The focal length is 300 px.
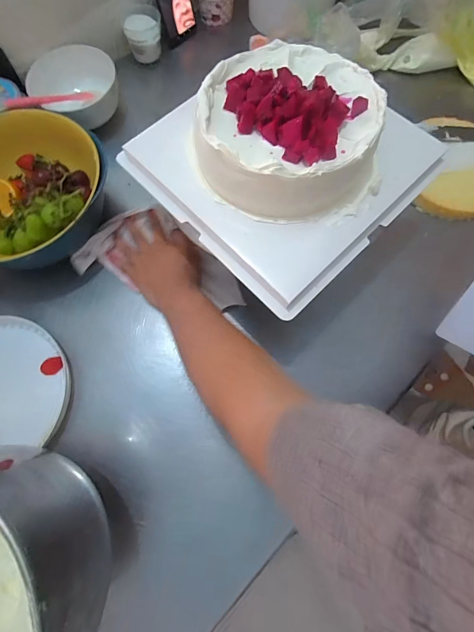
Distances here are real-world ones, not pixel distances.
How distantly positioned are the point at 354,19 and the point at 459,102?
25.5 cm

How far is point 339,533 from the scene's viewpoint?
0.581 feet

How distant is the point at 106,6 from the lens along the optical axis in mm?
482

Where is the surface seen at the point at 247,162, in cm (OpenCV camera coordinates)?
(0.9, -14.1, 26.5)

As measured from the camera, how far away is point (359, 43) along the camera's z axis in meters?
0.55

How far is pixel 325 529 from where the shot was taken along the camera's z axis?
0.590 feet

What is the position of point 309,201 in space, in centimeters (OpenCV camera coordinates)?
(7.1, -11.6, 29.7)

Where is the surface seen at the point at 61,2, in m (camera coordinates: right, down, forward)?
(-0.290, -0.517, 0.433)

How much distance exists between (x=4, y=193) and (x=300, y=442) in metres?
0.52

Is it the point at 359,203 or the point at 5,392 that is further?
the point at 5,392

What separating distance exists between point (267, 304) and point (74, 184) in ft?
1.22

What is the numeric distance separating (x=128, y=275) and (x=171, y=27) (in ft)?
1.74

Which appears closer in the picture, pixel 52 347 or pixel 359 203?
pixel 359 203

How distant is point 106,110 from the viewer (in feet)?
1.54

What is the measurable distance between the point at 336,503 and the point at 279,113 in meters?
0.31

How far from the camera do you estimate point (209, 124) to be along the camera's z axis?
0.28 meters

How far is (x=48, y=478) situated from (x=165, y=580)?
0.19 m

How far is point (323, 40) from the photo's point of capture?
0.55 meters

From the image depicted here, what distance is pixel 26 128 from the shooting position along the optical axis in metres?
0.42

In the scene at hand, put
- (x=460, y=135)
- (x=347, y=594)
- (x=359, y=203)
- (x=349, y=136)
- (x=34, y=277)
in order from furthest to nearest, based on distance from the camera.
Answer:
1. (x=460, y=135)
2. (x=34, y=277)
3. (x=359, y=203)
4. (x=349, y=136)
5. (x=347, y=594)

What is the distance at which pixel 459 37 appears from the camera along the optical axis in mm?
532

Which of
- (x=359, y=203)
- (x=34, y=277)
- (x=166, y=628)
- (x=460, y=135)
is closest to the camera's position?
(x=359, y=203)

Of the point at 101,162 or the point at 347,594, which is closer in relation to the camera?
the point at 347,594
